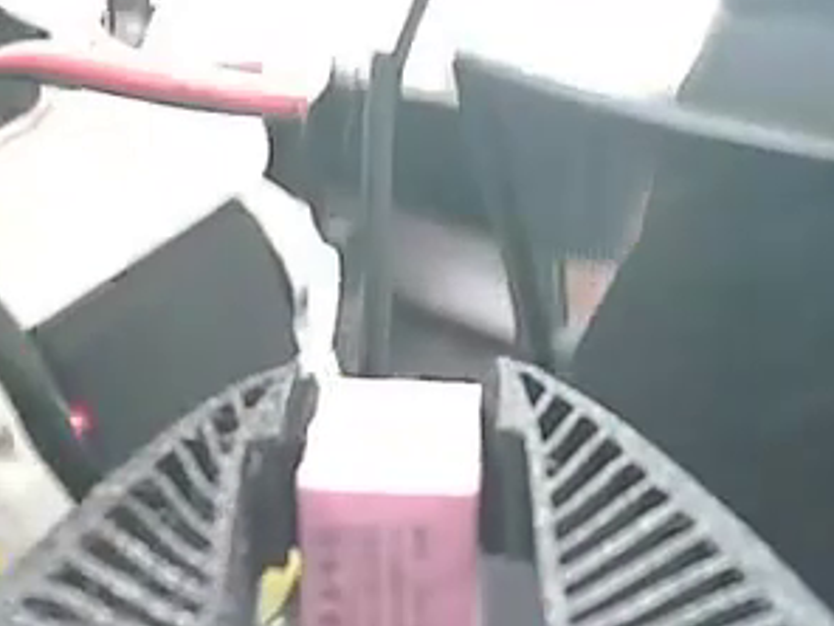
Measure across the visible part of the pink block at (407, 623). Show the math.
True size: about 1.8 cm
Endpoints: (302, 623), (480, 623)
Size in the image = 480 - 302 = 178 px
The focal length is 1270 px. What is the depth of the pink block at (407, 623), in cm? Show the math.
Depth = focal length * true size / size in the image = 1270 * 1.8 / 178 = 12.8 cm
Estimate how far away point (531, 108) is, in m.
0.865
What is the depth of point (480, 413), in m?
0.134
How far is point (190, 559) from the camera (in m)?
0.101
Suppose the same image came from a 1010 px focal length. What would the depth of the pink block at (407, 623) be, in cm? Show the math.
Depth = focal length * true size / size in the image = 1010 * 1.8 / 178 = 10.2 cm
